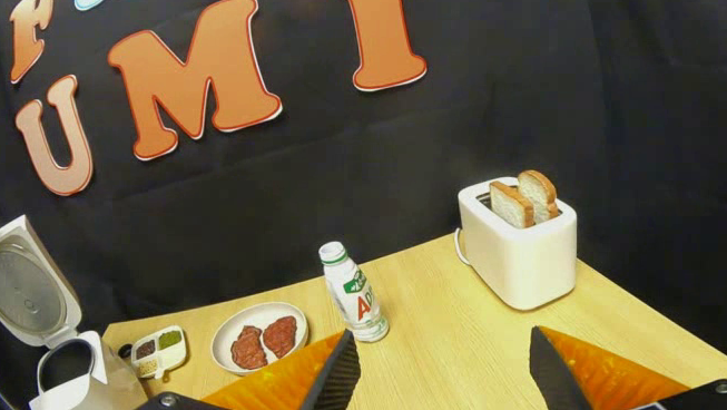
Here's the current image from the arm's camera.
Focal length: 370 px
Is a pale wood-grain tabletop visible? Return a boolean. Answer: true
